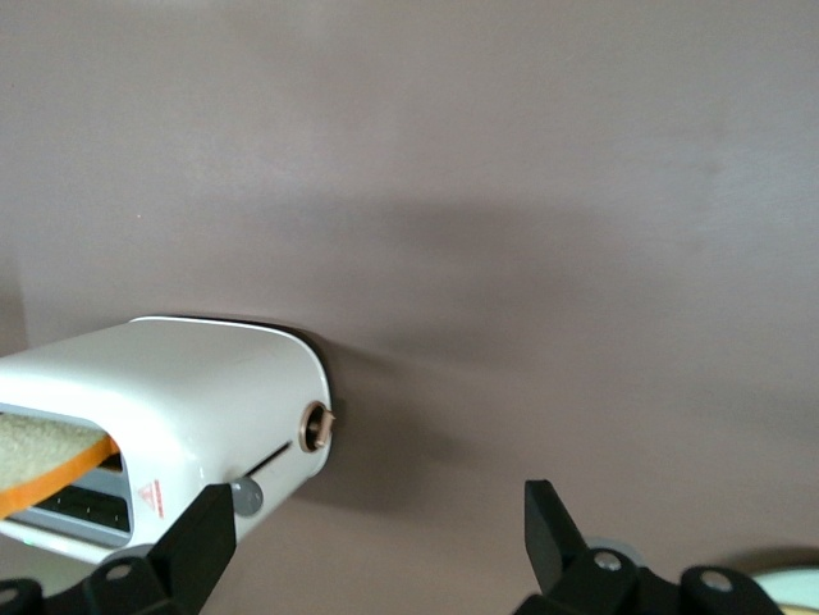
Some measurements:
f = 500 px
I want to point straight at the button at (x=247, y=497). In my camera view, up or down?
A. up
B. down
B.

Align with the button at (x=247, y=497): left or right?
A. right
B. left
B.

what sideways move puts the gripper in line with the toaster at (x=193, y=386)?
A. right by 13 centimetres
B. left by 13 centimetres
B.

Given the gripper's current pointing direction, how far ahead of the fingertips is the button at (x=247, y=497)?
A. 12 centimetres
B. 6 centimetres
A.

